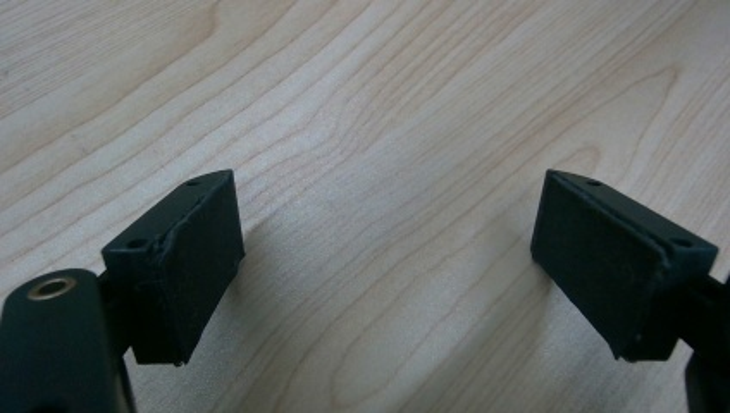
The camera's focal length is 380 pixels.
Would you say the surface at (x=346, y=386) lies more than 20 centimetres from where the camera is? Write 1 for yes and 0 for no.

0

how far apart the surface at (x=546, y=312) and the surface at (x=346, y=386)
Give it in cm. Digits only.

5.6

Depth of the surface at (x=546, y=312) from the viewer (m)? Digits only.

0.100

